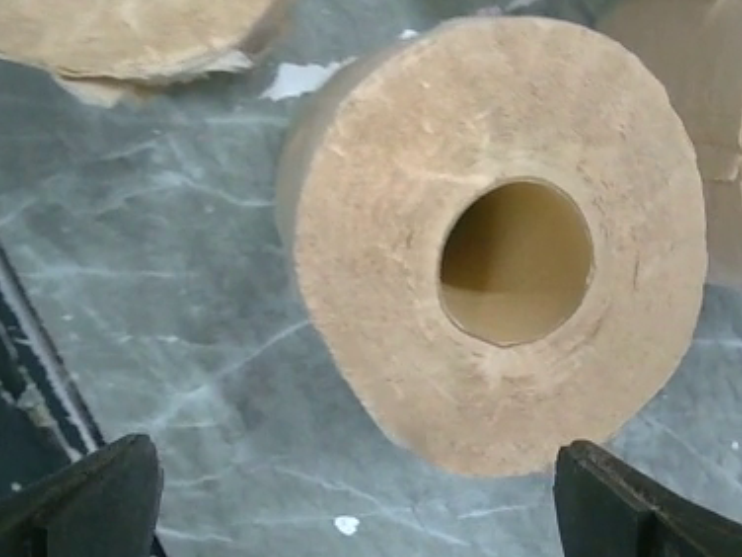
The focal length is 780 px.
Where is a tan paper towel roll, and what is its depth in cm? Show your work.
Position in the image: (504, 342)
Opposite edges: (316, 327), (691, 154)
Apparent size = sqrt((691 - 316)^2 + (327 - 154)^2) = 413 px
Physical size: about 10.0 cm
Depth = focal length * physical size / apparent size = 780 * 10.0 / 413 = 18.9 cm
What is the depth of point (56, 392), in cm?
28.5
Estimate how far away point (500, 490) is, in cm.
33.7
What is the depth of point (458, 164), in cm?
17.9
